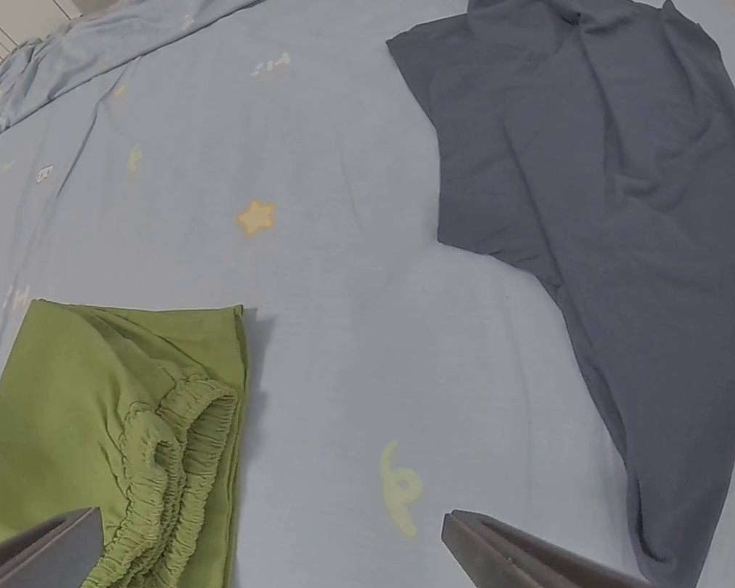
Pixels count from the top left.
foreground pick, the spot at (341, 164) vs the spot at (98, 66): the spot at (341, 164)
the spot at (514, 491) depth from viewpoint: 188 mm
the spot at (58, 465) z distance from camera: 181 mm
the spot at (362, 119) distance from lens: 336 mm
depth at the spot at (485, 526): 80 mm
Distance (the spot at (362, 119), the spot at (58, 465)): 378 mm
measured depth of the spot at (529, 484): 189 mm
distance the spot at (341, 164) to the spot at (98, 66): 669 mm
